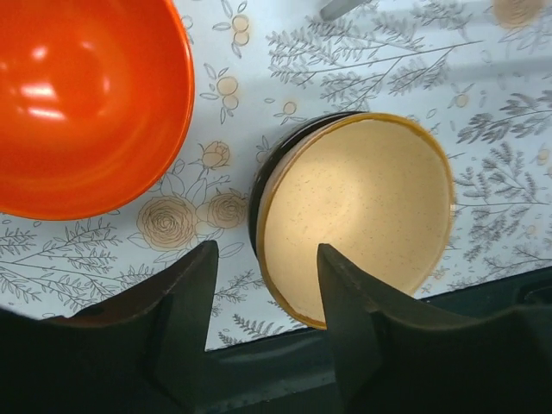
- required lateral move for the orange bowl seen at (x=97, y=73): left
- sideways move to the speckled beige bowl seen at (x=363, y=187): right 2.4 in
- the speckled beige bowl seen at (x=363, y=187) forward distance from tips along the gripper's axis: 2.7 in
